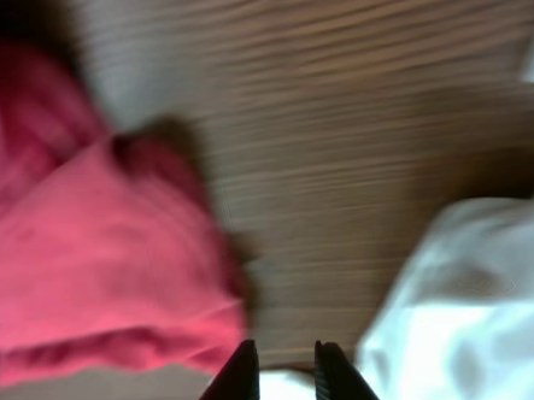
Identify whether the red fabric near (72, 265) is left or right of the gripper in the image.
left
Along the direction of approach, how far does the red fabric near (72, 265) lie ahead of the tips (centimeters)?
7.0cm
